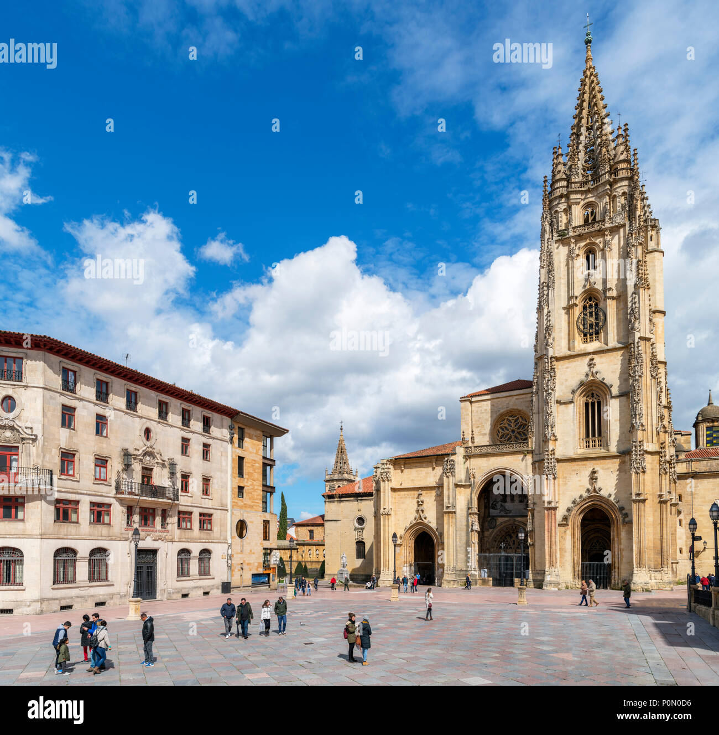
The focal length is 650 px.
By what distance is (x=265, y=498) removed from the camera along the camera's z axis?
53.4m

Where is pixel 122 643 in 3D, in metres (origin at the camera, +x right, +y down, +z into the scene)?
(-7.52, 8.75, 20.67)

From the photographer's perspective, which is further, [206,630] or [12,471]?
[12,471]

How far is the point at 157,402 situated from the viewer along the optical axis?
4122 cm

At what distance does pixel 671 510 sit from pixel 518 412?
14219 millimetres

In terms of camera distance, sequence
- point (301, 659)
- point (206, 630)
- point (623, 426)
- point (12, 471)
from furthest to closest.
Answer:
point (623, 426)
point (12, 471)
point (206, 630)
point (301, 659)

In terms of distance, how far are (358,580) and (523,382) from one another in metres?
24.5

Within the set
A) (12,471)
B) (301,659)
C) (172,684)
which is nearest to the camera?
(172,684)

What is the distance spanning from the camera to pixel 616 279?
48.1 metres

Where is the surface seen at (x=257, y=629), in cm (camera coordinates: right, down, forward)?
(-375, 960, 2392)

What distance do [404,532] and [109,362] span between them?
28979mm

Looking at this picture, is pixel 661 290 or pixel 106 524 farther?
pixel 661 290

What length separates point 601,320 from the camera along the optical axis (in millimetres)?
48531

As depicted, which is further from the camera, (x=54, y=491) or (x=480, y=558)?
(x=480, y=558)

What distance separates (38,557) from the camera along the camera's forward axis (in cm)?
3033

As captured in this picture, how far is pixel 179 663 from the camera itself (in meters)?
16.7

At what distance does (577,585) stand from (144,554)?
2903 cm

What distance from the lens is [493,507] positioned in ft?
174

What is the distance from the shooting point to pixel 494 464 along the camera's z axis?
5066 centimetres

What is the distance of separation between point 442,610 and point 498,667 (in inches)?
616

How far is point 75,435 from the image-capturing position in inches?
1331

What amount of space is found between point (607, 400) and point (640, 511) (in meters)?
8.11
